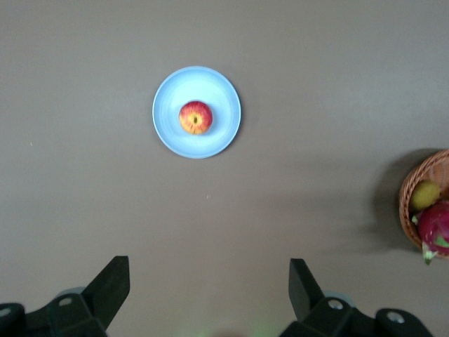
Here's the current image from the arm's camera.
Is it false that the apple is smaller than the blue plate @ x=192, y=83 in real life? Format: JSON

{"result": "no"}

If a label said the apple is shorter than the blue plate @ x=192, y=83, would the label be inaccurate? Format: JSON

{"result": "no"}

